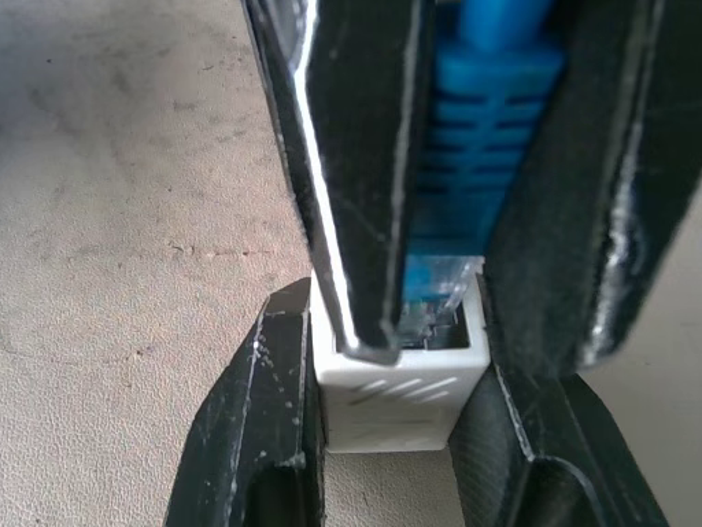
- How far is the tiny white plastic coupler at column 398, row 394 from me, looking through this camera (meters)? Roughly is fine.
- 0.08 m.
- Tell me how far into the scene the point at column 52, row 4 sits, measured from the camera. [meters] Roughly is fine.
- 0.14 m.
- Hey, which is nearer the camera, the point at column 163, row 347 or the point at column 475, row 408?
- The point at column 475, row 408.
